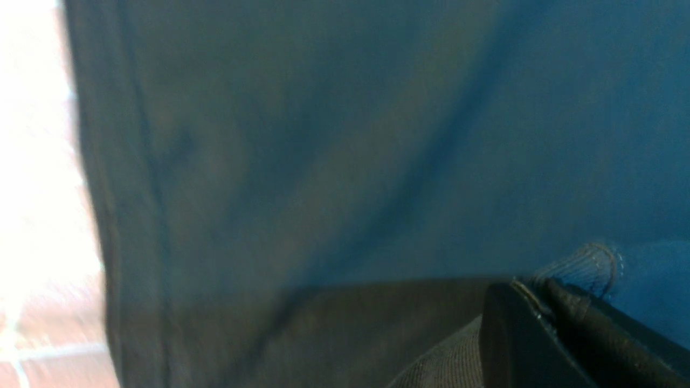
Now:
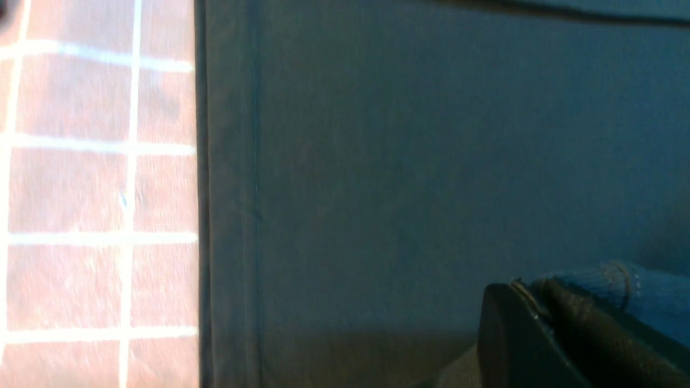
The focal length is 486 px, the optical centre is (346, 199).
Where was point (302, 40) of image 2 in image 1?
out of view
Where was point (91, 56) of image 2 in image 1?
out of view
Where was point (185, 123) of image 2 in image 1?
out of view
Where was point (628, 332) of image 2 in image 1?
on the gripper
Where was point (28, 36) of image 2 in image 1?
out of view
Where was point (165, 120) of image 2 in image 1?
out of view
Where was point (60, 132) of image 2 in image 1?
out of view
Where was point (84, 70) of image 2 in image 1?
out of view
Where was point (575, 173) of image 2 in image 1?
out of view
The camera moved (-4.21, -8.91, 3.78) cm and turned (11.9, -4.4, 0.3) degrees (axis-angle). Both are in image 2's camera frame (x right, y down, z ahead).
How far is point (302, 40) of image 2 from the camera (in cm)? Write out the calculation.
Match in image 1: out of view, so can't triangulate
Estimated depth ≈ 23.6 cm
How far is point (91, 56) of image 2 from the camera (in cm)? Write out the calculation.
Match in image 1: out of view, so can't triangulate
Estimated depth ≈ 21.8 cm
